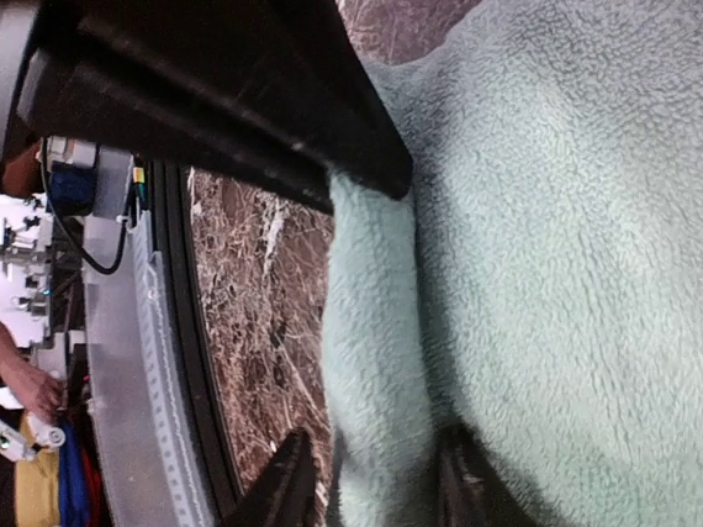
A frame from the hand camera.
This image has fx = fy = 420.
**Wrist camera view: which way, up or down, to aim the gripper at the towel at 566,295?**
Up

